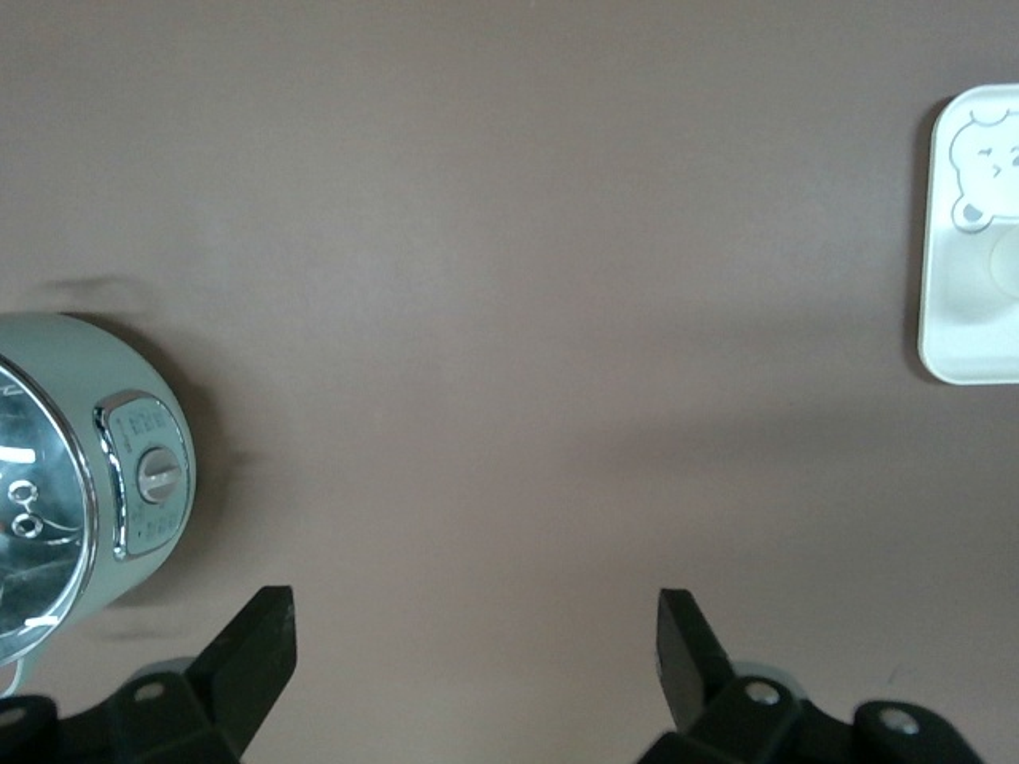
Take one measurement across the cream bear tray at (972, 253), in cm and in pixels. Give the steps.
Real span ≈ 21.8 cm
Opposite edges: (968, 91), (968, 382)
Apparent span = 382 - 91 = 291 px
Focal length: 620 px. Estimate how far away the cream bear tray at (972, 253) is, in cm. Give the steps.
Distance = focal length × real span / apparent span = 620 × 21.8 / 291 = 46.4 cm
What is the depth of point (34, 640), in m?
0.419
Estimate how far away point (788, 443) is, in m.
0.504
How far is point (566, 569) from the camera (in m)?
0.529
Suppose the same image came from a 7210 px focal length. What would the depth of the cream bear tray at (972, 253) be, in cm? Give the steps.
Distance = focal length × real span / apparent span = 7210 × 21.8 / 291 = 540.1 cm
